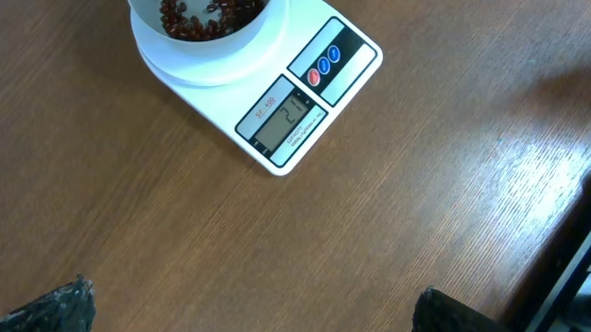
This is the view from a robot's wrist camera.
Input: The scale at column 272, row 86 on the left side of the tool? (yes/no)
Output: No.
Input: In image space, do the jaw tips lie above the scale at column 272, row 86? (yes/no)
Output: No.
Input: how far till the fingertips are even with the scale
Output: 24.7 centimetres.
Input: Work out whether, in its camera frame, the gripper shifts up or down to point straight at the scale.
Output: Up.
